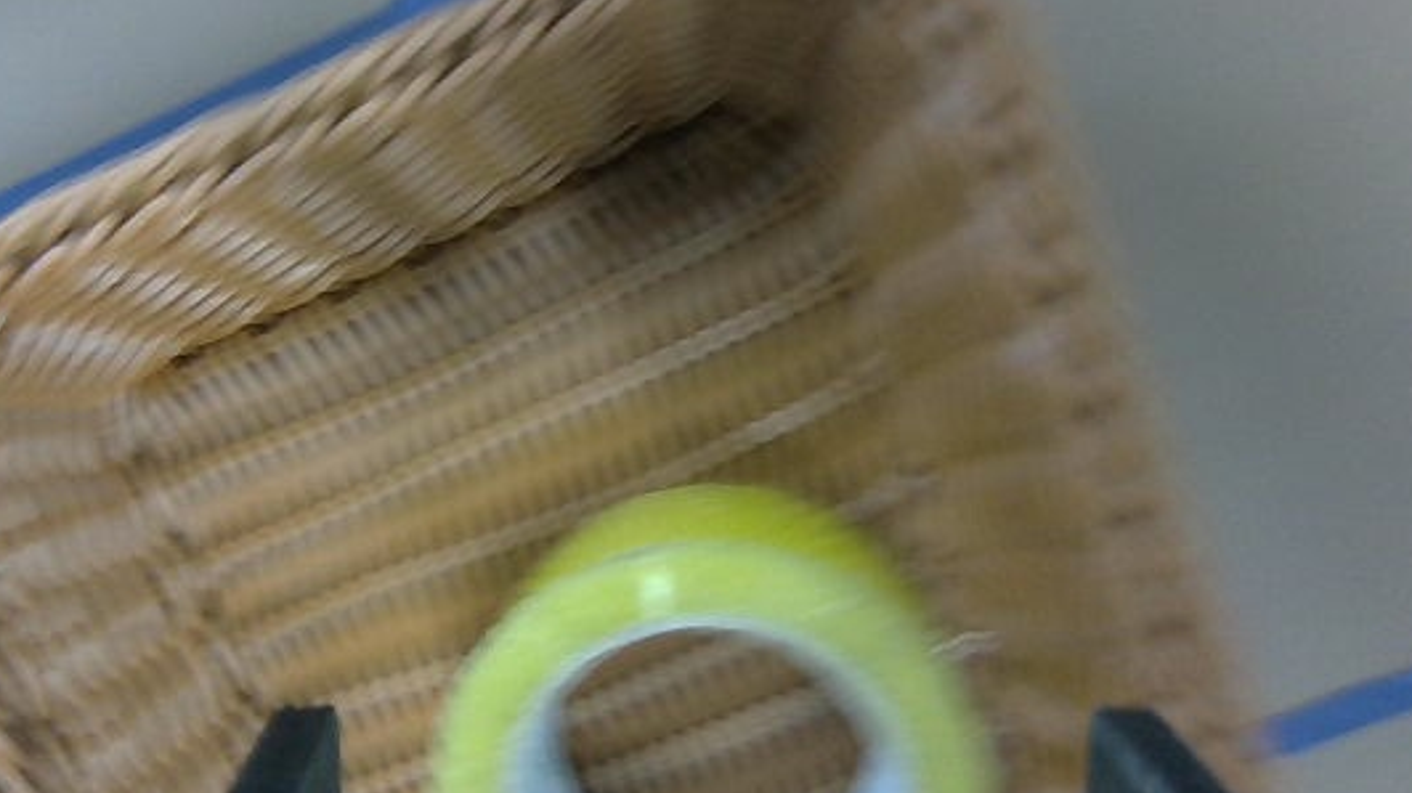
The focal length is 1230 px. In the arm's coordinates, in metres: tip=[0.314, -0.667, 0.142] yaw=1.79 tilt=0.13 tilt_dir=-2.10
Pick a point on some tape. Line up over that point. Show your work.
Tape: at (728, 558)
Where the gripper would land: (717, 576)
Offset right in the picture ~ 0.002 m
Offset up in the picture ~ 0.003 m
Picture right, in the arm's axes = (cos(yaw), sin(yaw)) = (cos(1.79), sin(1.79)) = (-0.217, 0.976)
Picture up, in the arm's axes = (-sin(yaw), cos(yaw)) = (-0.976, -0.217)
Move = offset right * picture right + offset up * picture up = 0.002 * (-0.217, 0.976) + 0.003 * (-0.976, -0.217) = (-0.003, 0.001) m
Target = tip + move = (0.314, -0.667) + (-0.003, 0.001) = (0.311, -0.666) m
Distance to move = sqrt((-0.003)**2 + 0.001**2) = 0.003 m
Already lined up (within 0.02 m)? 0.003 < 0.02, so yes
